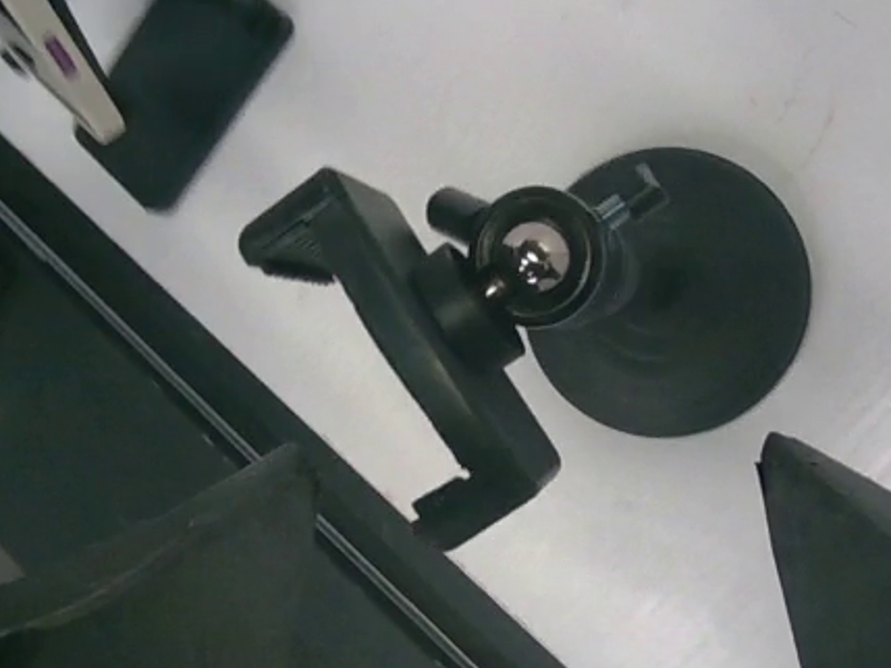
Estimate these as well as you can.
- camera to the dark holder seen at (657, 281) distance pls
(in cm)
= 30.7
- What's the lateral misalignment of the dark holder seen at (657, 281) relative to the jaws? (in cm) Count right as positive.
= +4.3
